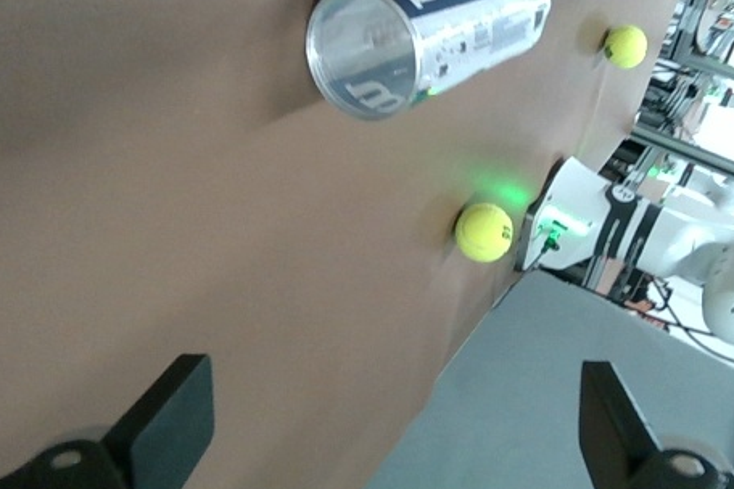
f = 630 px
Input: Please estimate the fingertips' distance from the can @ (390, 44). I need it in centimeters. Number only.
Output: 22
